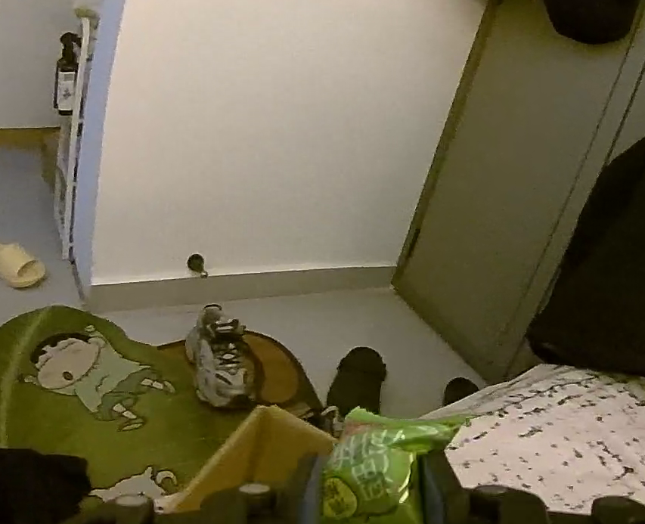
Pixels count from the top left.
The camera sees the spot at pixel (387, 250) at a depth of 164.2 cm.
In camera coordinates, the spot at pixel (218, 401) has a depth of 104.1 cm.
The depth at the spot at pixel (312, 187) is 140.8 cm.
The camera sees the spot at pixel (643, 23) at a depth of 100.1 cm.
The Euclidean distance from the spot at pixel (141, 209) to the spot at pixel (312, 187) measures 43.2 cm.
